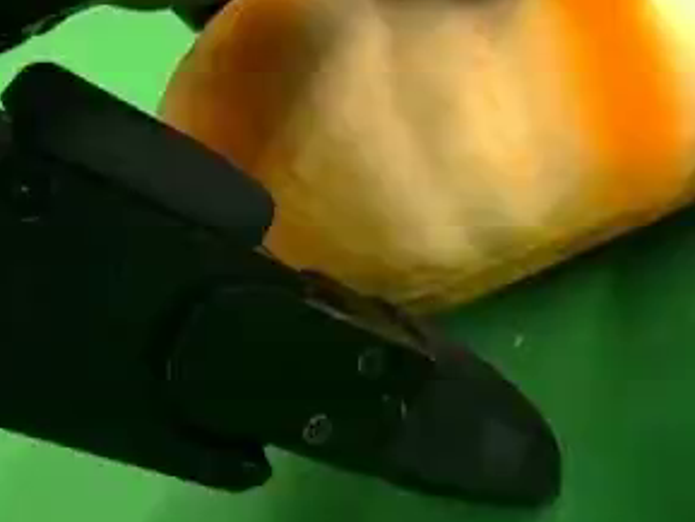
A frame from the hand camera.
measured depth of point (x=527, y=335)	144 mm
point (x=515, y=6) depth beyond point (x=316, y=422)	27 mm
spatial distance point (x=580, y=383) to point (x=316, y=422)	50 mm
Euclidean point (x=436, y=78)–point (x=56, y=419)	65 mm
point (x=56, y=419) depth	89 mm
shallower of point (x=287, y=354) and point (x=436, y=78)	point (x=287, y=354)
point (x=580, y=383) camera distance	133 mm
distance between point (x=515, y=6) and point (x=527, y=335)	50 mm
